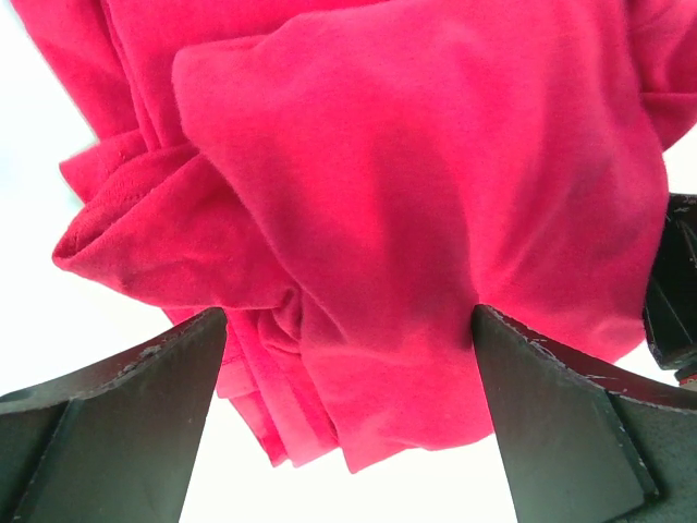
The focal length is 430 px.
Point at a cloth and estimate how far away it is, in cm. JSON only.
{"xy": [344, 173], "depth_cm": 12.1}
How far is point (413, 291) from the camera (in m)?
0.135
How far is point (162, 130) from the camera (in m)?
0.144
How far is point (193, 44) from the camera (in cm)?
13.9
